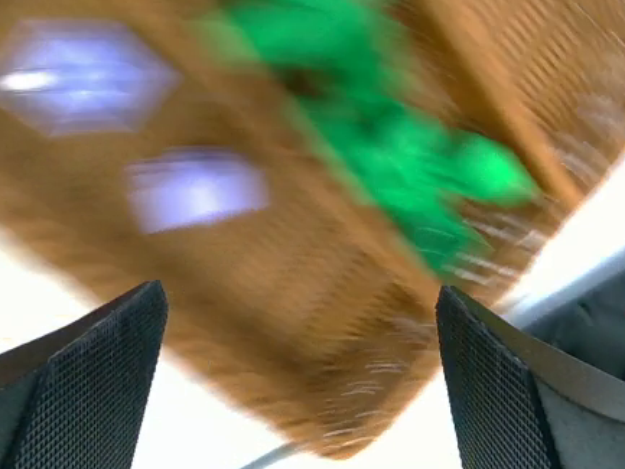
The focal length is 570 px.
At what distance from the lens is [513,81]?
1.042ft

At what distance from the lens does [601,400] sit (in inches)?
3.01

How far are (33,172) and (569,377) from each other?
0.232 m

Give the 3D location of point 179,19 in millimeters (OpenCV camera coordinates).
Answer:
(-58, -95, 247)

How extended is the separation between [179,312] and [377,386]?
0.119m

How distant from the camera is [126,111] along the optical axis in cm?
25.1

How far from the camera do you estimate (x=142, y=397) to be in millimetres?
136

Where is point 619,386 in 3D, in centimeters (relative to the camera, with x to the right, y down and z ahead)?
(4.7, 2.3, 8.5)

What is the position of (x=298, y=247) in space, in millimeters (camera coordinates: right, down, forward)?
(-8, 7, 302)

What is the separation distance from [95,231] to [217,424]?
13.8 cm

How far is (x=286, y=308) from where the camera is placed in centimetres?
30.9

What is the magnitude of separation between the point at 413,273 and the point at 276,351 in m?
0.091

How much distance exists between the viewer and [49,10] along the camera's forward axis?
0.229 meters

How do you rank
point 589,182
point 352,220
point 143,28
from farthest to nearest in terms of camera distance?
point 589,182, point 352,220, point 143,28

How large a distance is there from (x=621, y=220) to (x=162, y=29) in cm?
34.6

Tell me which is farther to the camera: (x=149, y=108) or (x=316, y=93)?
(x=316, y=93)

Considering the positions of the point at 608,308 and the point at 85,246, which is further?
the point at 608,308

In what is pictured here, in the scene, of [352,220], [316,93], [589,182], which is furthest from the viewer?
[589,182]

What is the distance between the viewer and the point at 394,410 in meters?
0.313

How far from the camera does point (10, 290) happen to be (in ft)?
0.863

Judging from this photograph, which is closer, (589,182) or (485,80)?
(485,80)

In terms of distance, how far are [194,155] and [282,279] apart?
8.2 cm

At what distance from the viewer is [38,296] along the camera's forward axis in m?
0.269
